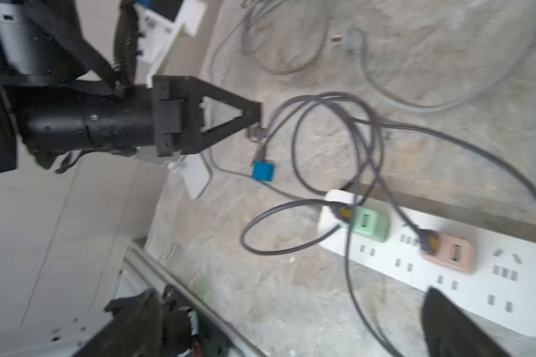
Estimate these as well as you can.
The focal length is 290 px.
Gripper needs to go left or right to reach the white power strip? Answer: Right, as far as I can tell.
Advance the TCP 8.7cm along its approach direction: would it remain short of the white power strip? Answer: Yep
